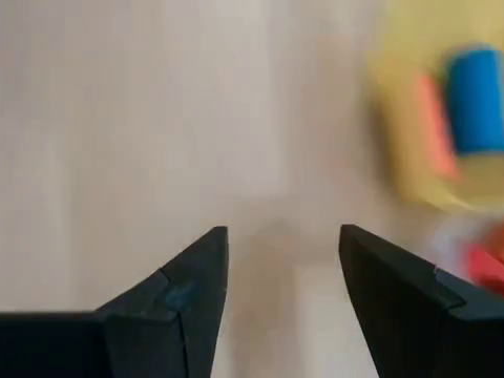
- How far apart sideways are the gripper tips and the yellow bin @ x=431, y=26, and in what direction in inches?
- Right 4.4 in.
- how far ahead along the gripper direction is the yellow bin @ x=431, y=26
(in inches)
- 6.3 in.
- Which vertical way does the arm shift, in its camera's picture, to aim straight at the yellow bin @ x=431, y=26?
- Up.
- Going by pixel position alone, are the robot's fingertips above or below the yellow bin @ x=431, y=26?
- Below.
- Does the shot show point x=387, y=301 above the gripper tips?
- No.
